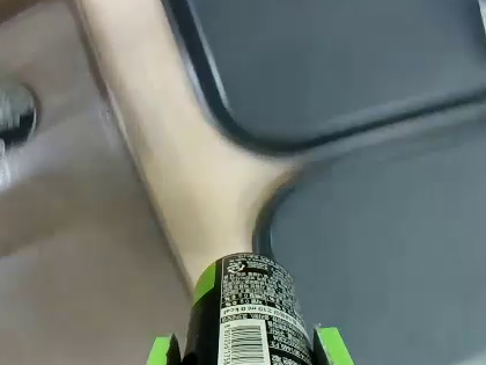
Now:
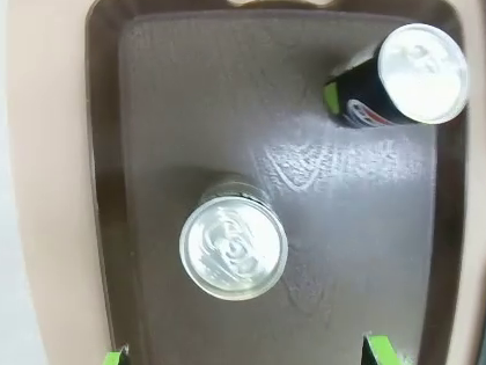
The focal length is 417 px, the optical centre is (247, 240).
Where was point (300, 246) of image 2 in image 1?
[34, 261]
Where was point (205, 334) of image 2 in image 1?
[12, 342]
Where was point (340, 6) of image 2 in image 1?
out of view
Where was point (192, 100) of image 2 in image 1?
out of view
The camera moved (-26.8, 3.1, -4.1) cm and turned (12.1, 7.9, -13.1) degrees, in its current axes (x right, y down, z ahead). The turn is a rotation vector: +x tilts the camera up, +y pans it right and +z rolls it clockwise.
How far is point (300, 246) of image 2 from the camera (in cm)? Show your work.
In image 1: (34, 261)
Lens distortion: too large to triangulate
Depth ~ 32.5 cm
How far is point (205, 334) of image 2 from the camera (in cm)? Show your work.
In image 1: (12, 342)
Lens distortion: too large to triangulate
Depth ~ 34.1 cm
